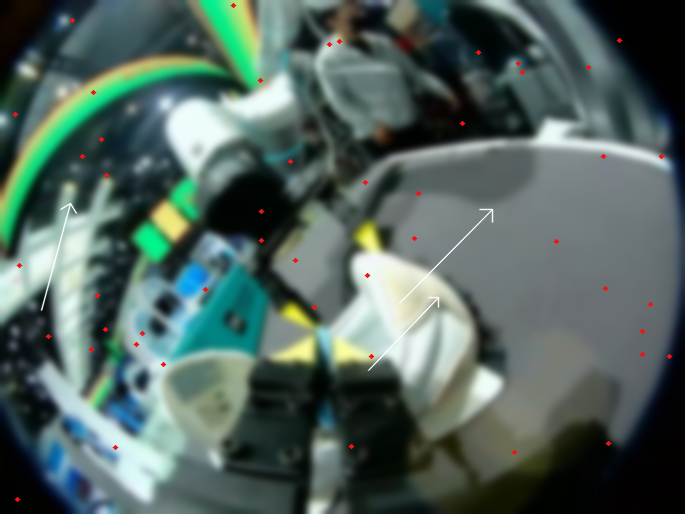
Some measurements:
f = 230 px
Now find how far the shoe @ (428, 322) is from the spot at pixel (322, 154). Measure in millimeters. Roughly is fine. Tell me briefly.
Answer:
2207mm
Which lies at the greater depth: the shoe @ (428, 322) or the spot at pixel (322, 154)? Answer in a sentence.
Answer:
I'd go with the spot at pixel (322, 154).
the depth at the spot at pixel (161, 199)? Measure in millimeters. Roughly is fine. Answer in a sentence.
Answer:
It's about 4826mm away.
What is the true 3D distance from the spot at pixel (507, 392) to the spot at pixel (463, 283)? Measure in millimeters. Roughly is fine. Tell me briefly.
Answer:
Straight line: 116mm.
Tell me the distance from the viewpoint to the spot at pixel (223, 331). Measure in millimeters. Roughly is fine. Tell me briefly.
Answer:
Somewhere near 406mm.
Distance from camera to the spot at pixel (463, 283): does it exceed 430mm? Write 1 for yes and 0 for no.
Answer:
0
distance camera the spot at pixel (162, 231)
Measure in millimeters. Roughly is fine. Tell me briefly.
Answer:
4994mm.
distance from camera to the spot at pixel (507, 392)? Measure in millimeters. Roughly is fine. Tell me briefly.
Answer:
93mm.
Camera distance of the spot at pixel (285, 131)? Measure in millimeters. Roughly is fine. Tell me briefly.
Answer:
Looks like 298mm.
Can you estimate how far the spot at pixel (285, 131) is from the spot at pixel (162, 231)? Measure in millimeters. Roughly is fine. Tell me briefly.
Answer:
Around 6731mm.
